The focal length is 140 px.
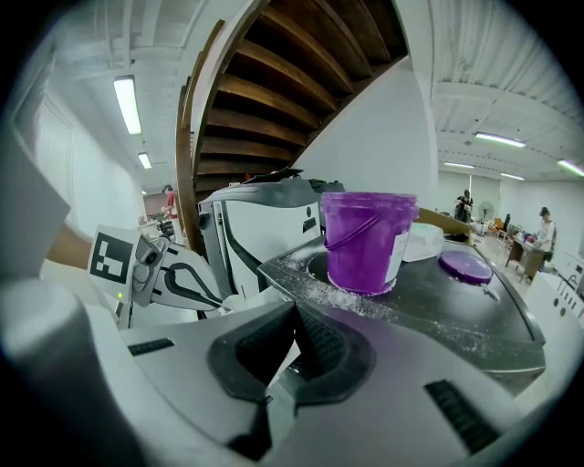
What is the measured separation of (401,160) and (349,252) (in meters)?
1.439

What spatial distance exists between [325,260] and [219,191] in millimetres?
634

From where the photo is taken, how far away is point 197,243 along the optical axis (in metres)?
1.324

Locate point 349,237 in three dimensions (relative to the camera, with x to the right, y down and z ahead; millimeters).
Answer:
(79, 5, 191)

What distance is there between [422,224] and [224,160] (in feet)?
5.590

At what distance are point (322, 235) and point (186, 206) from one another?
4.609 ft

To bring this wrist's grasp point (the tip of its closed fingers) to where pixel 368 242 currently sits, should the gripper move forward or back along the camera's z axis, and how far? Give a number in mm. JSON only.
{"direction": "forward", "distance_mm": 72}

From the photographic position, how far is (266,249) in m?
0.559

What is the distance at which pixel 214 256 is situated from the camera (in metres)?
0.743

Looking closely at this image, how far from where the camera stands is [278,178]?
0.693 meters

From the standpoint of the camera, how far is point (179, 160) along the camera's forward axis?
1.013 m

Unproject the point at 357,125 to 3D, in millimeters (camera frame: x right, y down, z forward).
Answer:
(644, -1142, 1145)

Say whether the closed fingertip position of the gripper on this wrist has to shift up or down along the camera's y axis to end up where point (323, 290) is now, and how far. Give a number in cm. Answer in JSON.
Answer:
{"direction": "down", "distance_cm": 4.6}

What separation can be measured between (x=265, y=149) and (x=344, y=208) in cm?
160.6

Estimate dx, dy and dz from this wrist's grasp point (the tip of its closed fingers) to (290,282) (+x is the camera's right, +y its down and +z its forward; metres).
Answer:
(-0.003, 0.040, 0.153)

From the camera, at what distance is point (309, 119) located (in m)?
1.225

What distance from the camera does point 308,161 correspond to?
1651 millimetres

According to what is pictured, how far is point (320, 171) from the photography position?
5.217 feet

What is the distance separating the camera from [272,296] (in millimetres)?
282

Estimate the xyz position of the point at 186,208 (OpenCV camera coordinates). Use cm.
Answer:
(-111.0, -26.6, 117.6)

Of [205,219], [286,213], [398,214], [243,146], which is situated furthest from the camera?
[243,146]

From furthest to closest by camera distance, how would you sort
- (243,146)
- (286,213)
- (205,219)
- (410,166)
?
1. (243,146)
2. (410,166)
3. (205,219)
4. (286,213)

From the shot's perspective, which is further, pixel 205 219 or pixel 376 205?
pixel 205 219

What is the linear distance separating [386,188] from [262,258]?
1.347 metres

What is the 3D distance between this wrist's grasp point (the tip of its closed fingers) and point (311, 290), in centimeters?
13.9

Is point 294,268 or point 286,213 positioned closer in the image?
point 294,268
